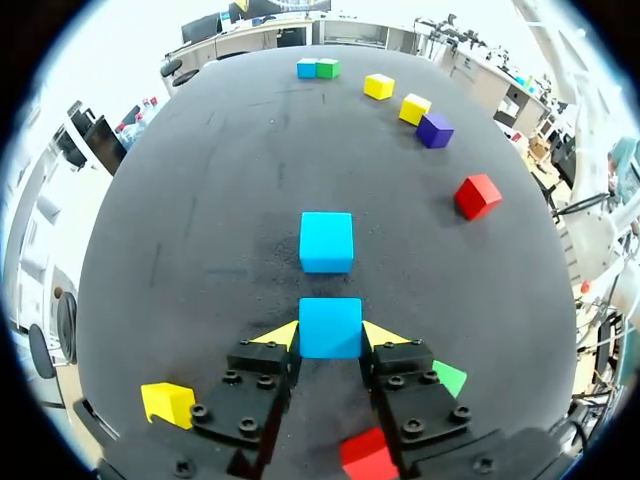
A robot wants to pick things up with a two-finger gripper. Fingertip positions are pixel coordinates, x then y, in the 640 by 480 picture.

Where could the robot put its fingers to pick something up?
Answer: [[287, 250], [364, 251]]

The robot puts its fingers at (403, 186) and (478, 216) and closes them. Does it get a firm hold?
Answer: No

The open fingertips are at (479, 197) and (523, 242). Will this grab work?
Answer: No

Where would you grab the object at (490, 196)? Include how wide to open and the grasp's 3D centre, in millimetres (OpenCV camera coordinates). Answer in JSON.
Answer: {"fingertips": [[440, 186], [501, 215]], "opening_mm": 78, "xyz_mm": [138, -42, 165]}

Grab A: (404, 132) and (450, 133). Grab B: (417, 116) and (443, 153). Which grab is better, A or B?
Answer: A

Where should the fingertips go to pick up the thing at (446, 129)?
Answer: [[412, 140], [459, 145]]

